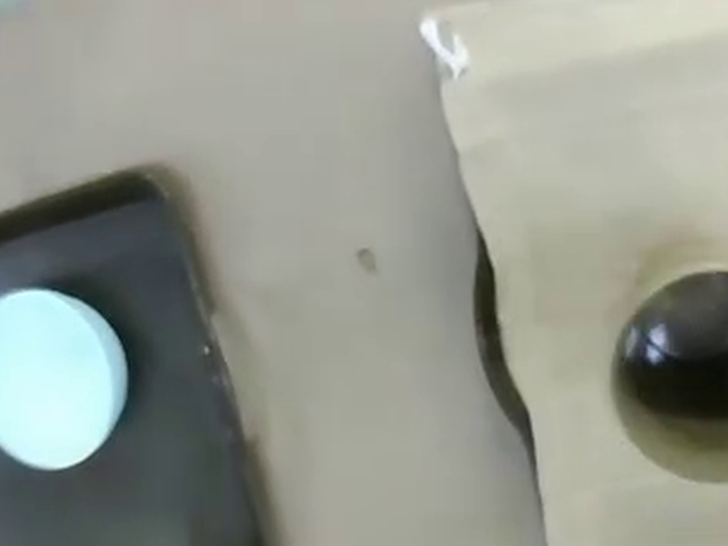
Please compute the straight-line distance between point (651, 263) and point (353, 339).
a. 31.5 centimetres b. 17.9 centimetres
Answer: b
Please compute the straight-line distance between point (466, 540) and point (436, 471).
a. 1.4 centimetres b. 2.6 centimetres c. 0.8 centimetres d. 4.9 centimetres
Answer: d
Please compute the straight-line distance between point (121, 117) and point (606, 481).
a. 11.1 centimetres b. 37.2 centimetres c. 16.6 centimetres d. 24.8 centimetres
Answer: b
